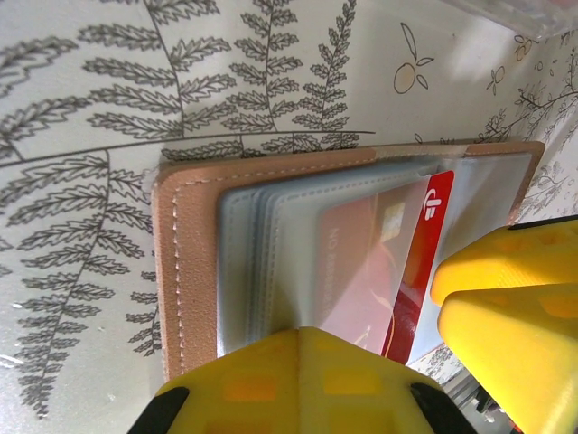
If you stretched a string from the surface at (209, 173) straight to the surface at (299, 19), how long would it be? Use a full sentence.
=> A string stretched from the surface at (209, 173) to the surface at (299, 19) would measure 35 mm.
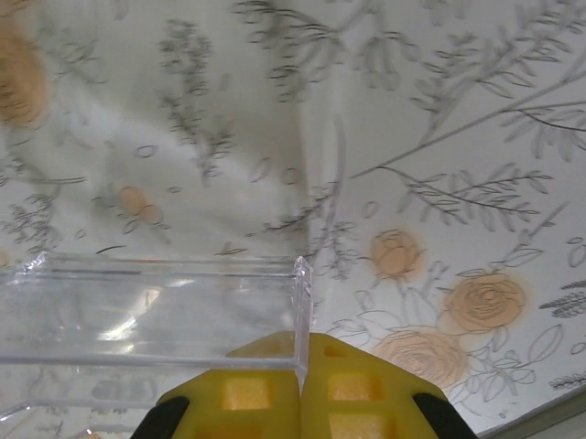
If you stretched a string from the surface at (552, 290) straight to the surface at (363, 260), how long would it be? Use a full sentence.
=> A string stretched from the surface at (552, 290) to the surface at (363, 260) would measure 67 mm.
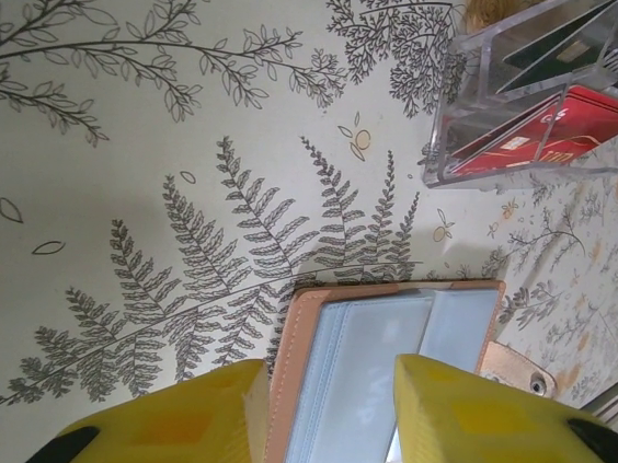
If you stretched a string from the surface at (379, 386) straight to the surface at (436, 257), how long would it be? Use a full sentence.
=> A string stretched from the surface at (379, 386) to the surface at (436, 257) would measure 68 mm.
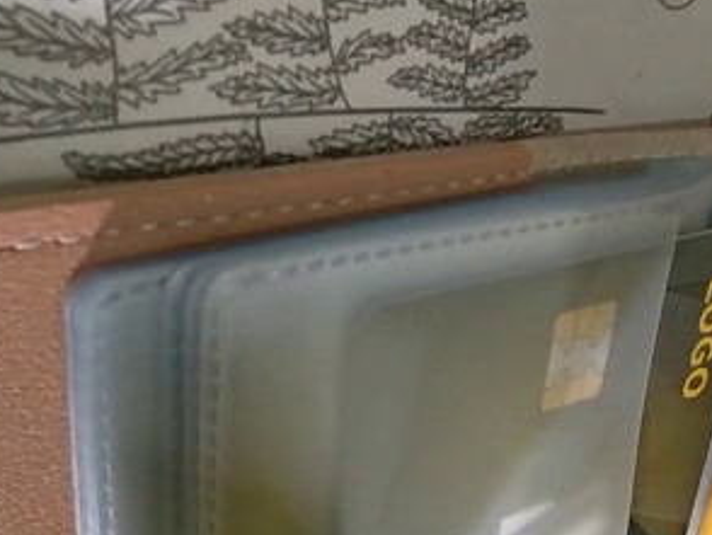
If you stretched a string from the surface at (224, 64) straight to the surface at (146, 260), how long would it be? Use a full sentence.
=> A string stretched from the surface at (224, 64) to the surface at (146, 260) would measure 16 mm.
